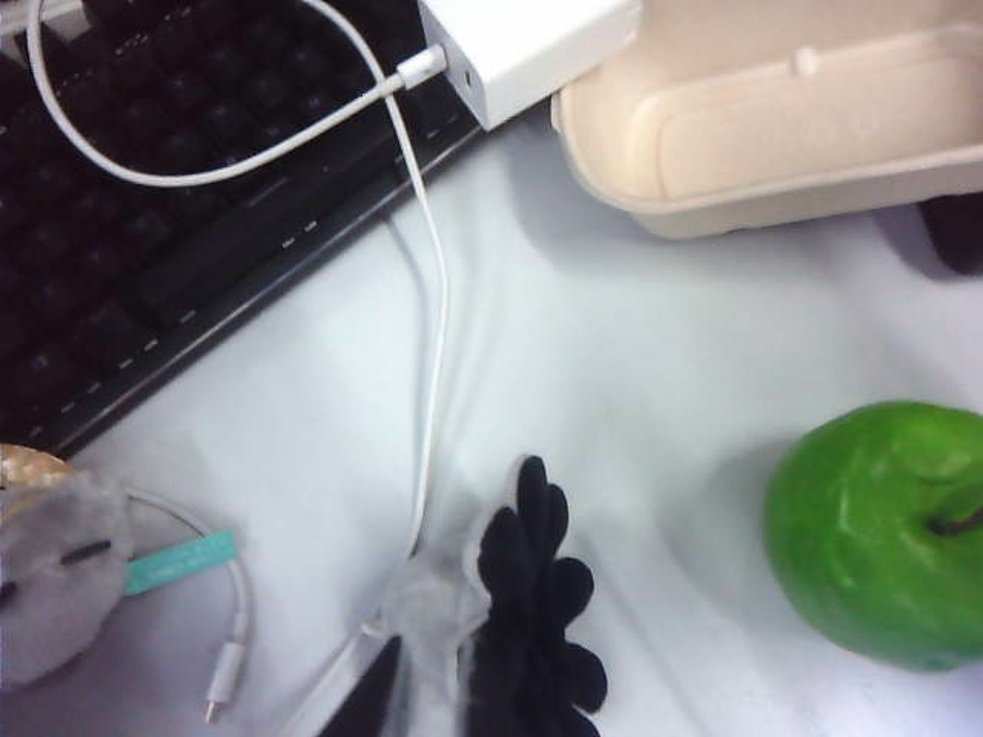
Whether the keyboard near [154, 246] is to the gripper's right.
No.

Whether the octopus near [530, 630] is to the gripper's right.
Yes.

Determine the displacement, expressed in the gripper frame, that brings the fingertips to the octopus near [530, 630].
0.016 meters to the right / 0.078 meters down / 0.070 meters forward.

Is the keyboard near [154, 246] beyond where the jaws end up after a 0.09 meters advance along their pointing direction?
Yes.

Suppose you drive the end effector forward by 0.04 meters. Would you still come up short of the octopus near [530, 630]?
Yes.

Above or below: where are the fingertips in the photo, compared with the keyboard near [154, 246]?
Below.

